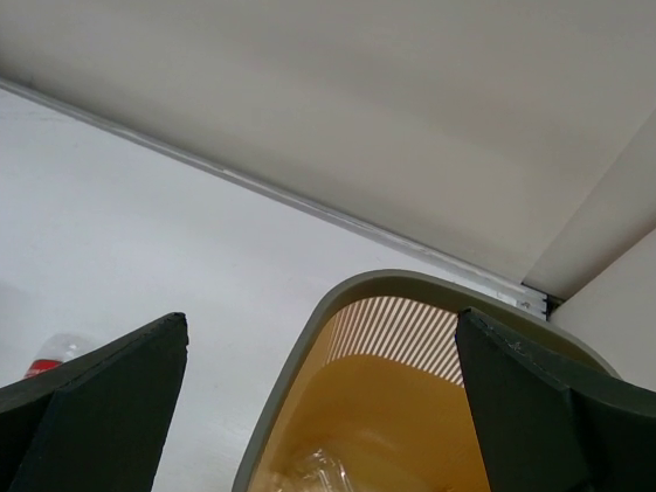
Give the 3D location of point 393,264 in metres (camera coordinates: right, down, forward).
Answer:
(0.109, 0.031, 0.768)

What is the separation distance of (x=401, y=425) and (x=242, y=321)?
26.9cm

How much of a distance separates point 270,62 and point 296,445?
547 millimetres

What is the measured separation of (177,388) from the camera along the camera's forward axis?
0.14 m

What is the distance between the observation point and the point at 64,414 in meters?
0.08

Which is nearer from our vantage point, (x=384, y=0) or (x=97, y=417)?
(x=97, y=417)

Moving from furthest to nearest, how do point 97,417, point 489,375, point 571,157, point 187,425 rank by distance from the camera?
point 571,157 → point 187,425 → point 489,375 → point 97,417

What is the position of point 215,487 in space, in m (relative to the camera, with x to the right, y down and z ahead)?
(-0.122, 0.264, 0.495)

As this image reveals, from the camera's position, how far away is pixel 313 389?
40.1 centimetres

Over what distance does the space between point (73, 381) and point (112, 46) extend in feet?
2.81

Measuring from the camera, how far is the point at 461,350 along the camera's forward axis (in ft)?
0.47

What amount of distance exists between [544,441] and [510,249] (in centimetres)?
74.7

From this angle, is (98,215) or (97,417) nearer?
(97,417)

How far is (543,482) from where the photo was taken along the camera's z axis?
0.277 ft

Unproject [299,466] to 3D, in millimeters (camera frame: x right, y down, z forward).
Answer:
(-31, 247, 507)

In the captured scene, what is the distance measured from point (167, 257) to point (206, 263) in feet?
0.18

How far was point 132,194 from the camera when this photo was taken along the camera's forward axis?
76.0 cm

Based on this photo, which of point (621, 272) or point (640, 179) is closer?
point (640, 179)

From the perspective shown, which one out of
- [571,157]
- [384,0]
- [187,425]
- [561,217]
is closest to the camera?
[187,425]

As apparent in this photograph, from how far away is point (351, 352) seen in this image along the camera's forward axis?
1.265 feet

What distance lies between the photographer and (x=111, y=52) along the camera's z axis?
0.81 m

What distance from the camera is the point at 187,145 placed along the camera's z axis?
0.88 m

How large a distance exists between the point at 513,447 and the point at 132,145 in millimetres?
871
